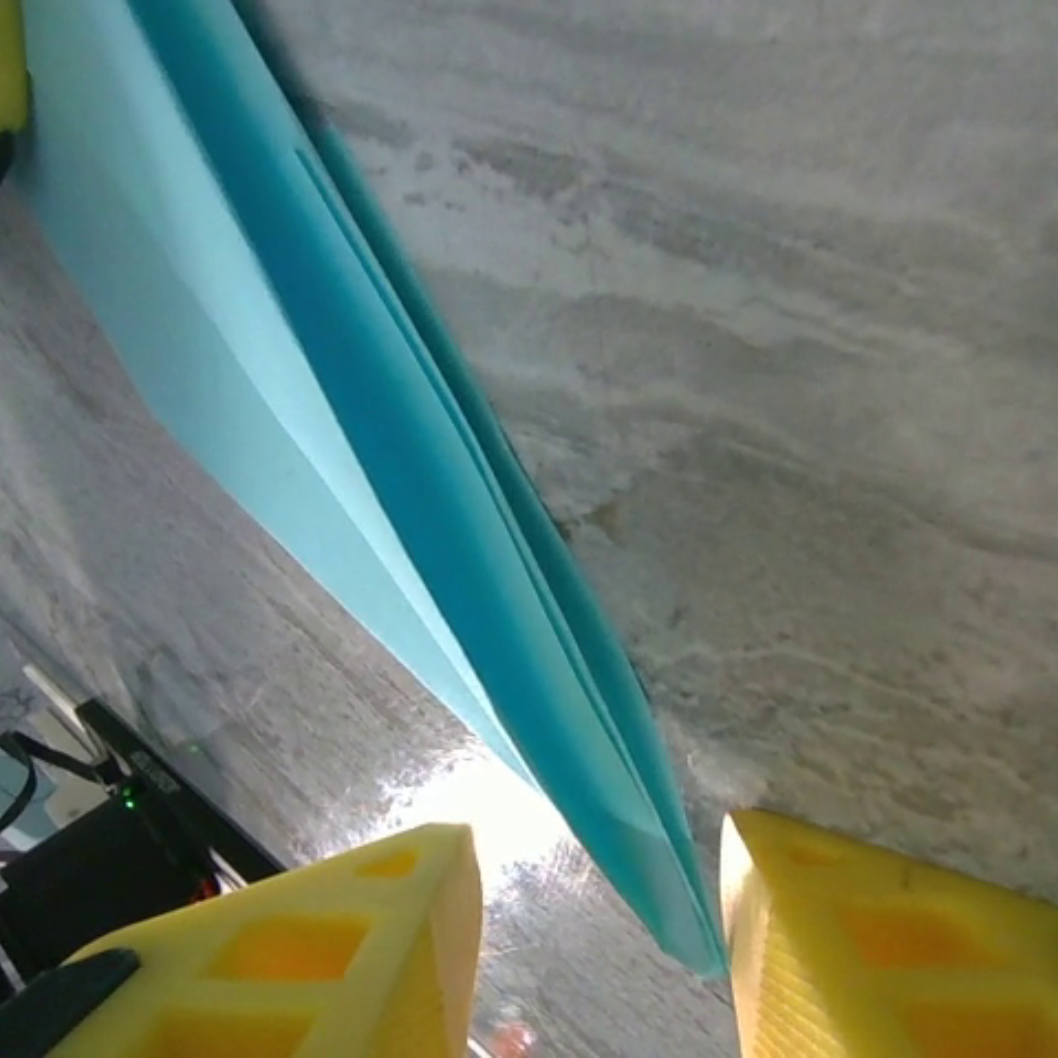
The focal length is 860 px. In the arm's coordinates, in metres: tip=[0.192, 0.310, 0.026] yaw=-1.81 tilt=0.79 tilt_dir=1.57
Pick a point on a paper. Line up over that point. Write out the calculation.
Paper: pixel (329, 397)
Going straight down, the gripper lands at: (654, 808)
Gap right in the picture ≈ -0.046 m
Gap up in the picture ≈ 0.038 m
Picture right, in the arm's axes = (cos(yaw), sin(yaw)) = (cos(-1.81), sin(-1.81)) = (-0.237, -0.972)
Picture up, in the arm's axes = (-sin(yaw), cos(yaw)) = (0.972, -0.237)
Move = gap right × picture right + gap up × picture up = -0.046 × (-0.237, -0.972) + 0.038 × (0.972, -0.237) = (0.048, 0.036) m
New position = tip + move = (0.192, 0.310) + (0.048, 0.036) = (0.240, 0.346) m
Length of the move = √(0.048² + 0.036²) = 0.060 m
Lined up already (within 0.02 m)? 0.060 ≥ 0.02, so no
